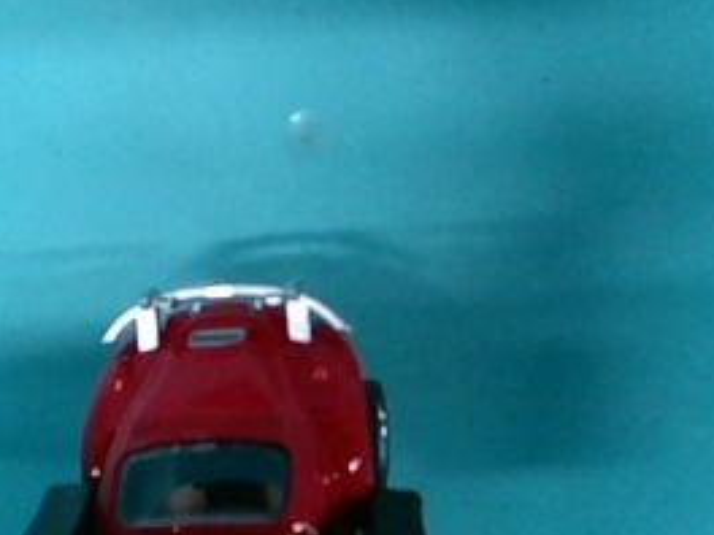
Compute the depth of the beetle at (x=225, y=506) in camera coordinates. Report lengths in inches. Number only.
5.8
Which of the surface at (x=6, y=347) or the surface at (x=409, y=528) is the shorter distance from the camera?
surface at (x=409, y=528)
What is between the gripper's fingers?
A red toy car
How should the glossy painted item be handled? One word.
Gently
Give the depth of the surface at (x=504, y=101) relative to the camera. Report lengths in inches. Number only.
7.5
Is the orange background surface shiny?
It's teal blue, not orange.
